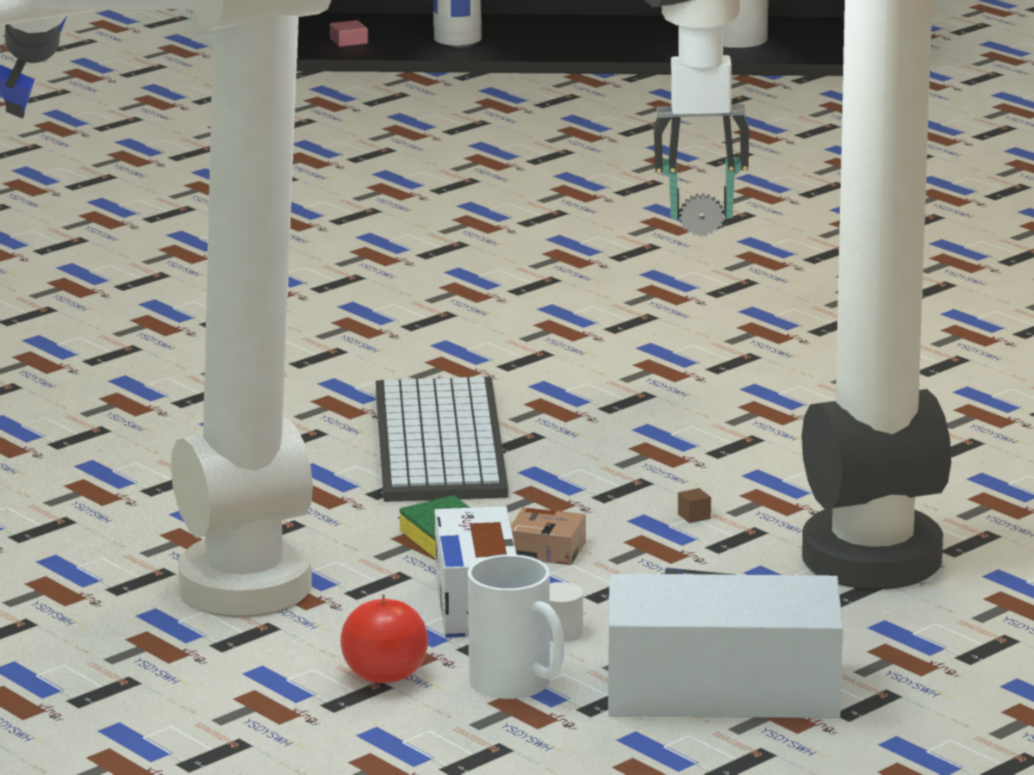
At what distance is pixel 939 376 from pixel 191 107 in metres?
1.345

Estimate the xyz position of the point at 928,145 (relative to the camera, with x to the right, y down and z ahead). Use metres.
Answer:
(0.546, -0.321, 4.798)

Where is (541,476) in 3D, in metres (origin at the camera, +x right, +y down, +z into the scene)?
(0.026, 0.094, 3.815)

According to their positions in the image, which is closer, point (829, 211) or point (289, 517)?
point (289, 517)

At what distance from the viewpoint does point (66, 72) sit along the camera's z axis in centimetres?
511.4

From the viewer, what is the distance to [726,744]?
3.267 meters

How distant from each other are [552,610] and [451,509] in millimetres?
282

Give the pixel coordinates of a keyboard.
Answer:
(439, 439)

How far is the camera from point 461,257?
4.420 meters

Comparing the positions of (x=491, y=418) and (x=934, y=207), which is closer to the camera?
(x=491, y=418)

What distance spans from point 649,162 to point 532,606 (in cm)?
151.5

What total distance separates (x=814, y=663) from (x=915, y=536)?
34.0 centimetres

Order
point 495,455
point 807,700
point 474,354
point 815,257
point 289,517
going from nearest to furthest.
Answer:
1. point 807,700
2. point 289,517
3. point 495,455
4. point 474,354
5. point 815,257

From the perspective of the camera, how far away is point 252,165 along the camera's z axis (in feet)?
10.844

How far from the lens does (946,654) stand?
11.247 feet

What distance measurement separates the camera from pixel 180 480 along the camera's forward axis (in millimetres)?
3519

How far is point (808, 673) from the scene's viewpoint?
10.808ft

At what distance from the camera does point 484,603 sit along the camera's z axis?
130.74 inches
